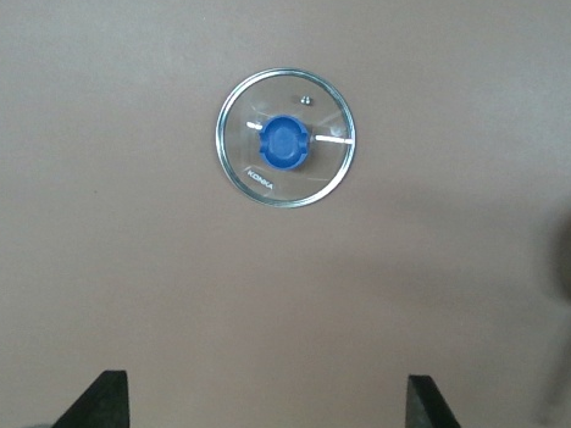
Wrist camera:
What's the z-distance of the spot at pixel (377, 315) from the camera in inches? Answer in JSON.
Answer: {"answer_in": 25.1}
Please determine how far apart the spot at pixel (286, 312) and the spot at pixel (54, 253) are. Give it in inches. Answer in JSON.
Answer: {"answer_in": 12.6}
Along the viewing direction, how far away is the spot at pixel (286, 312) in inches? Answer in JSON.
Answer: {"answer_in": 25.3}
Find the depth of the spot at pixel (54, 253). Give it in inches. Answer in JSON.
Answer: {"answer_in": 25.1}
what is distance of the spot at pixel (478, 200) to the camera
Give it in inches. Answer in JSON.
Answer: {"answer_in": 23.6}
